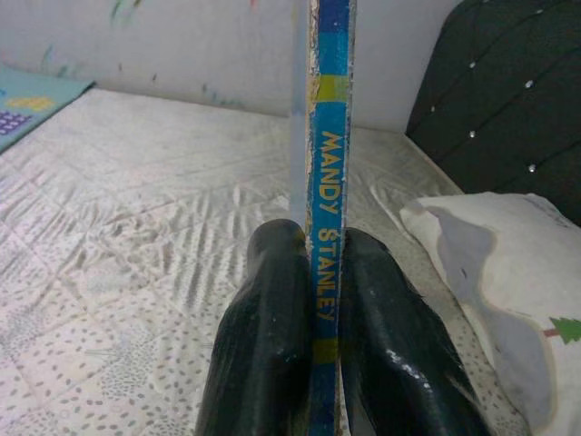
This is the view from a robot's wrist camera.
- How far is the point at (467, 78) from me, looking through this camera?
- 121.2 centimetres
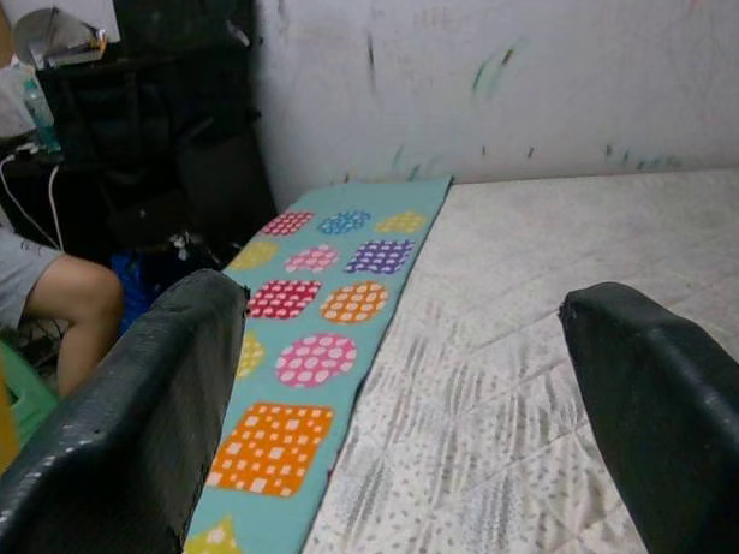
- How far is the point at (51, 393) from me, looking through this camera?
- 112.8 centimetres
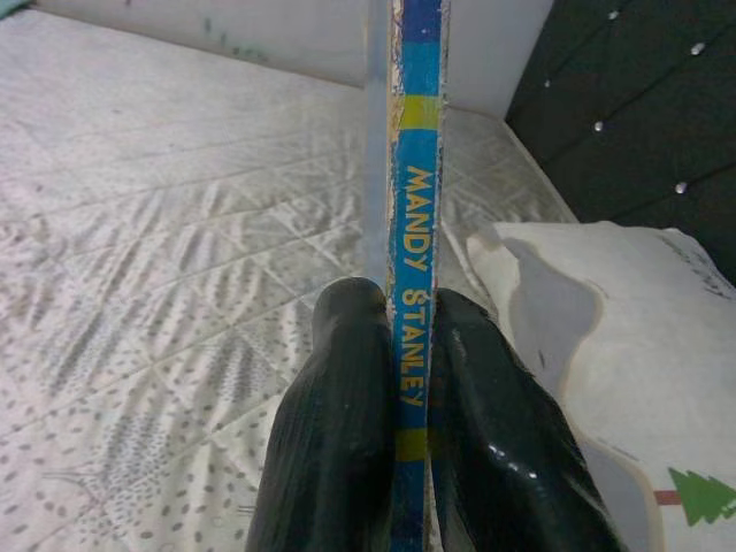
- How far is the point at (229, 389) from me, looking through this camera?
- 47.9 centimetres
